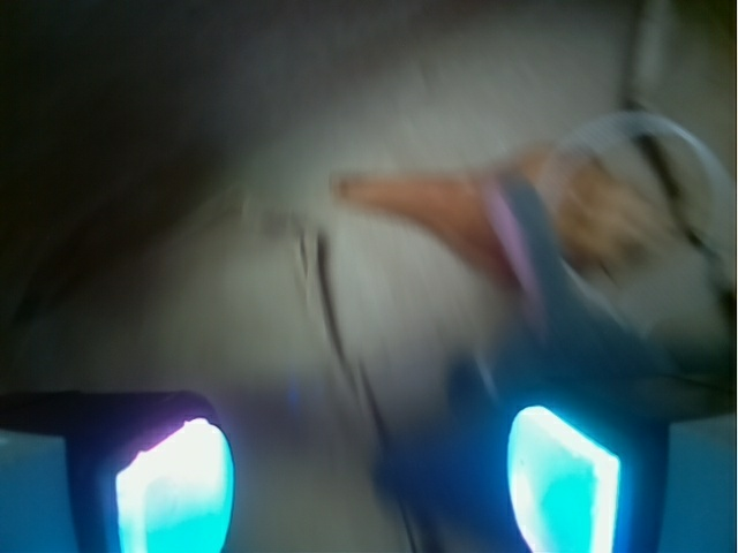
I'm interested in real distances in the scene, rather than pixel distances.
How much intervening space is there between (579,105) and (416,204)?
0.054 metres

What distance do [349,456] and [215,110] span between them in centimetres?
11.0

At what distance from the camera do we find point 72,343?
119 millimetres

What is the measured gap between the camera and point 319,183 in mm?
111

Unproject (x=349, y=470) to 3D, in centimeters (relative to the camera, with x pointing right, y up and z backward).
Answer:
(0.0, -5.2, -10.4)

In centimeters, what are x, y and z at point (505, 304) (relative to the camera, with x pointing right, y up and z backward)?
(4.2, -0.6, -10.1)

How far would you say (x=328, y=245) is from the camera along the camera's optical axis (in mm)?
109

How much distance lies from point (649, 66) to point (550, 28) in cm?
3.0

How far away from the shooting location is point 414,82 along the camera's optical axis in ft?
0.358

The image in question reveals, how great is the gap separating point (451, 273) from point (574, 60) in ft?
0.234

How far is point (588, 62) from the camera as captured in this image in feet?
0.334

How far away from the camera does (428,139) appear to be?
108 mm

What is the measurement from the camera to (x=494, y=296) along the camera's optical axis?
0.102m

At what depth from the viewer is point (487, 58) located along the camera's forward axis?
106 millimetres

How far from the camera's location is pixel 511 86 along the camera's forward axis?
0.105 m

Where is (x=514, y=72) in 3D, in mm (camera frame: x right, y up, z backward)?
(47, 60, -105)

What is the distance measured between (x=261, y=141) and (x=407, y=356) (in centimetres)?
7.7

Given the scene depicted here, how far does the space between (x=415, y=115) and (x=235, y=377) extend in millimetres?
92
